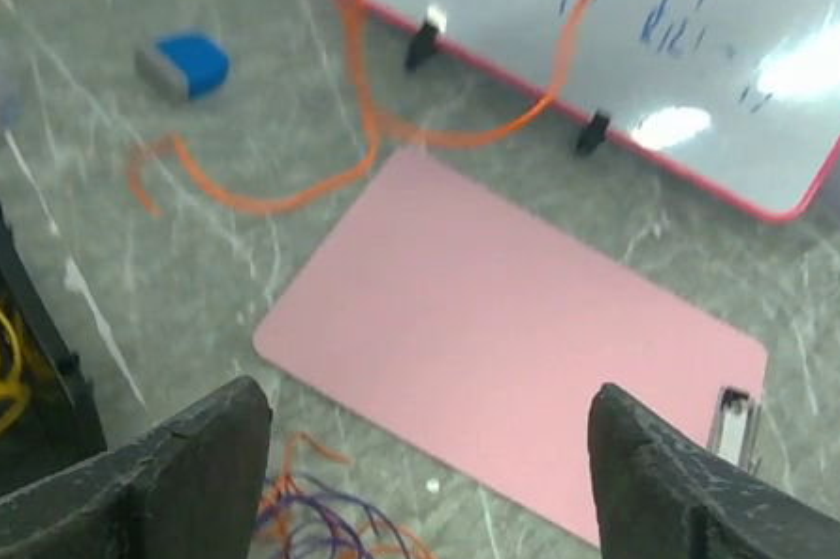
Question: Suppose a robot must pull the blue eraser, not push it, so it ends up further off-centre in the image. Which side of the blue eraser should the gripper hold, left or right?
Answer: left

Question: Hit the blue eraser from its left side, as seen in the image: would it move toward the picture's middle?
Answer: yes

